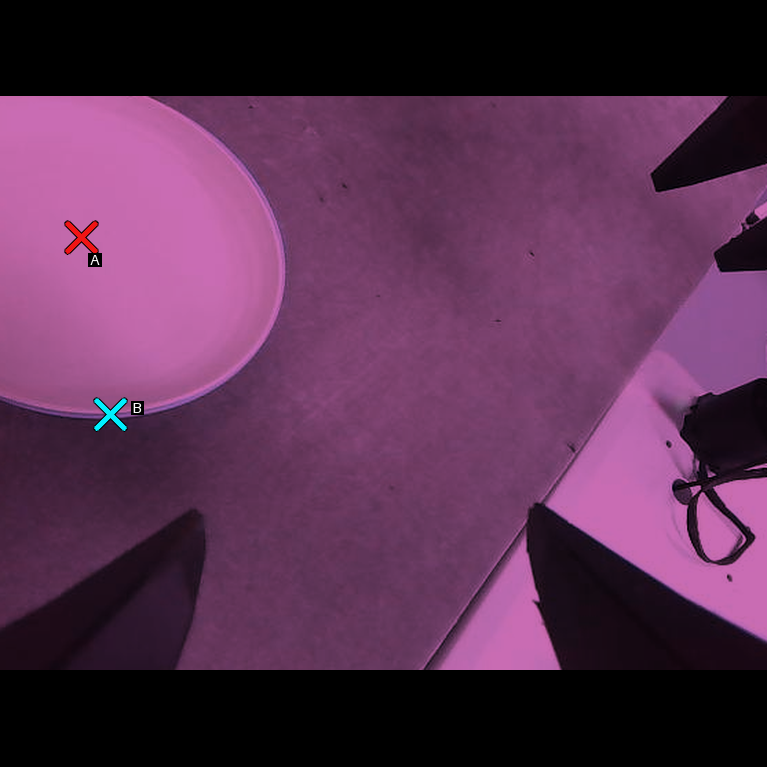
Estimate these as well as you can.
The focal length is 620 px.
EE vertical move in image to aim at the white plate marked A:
Up.
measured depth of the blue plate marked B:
0.29 m.
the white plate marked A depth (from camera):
0.35 m.
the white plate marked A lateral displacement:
Left 0.16 m.
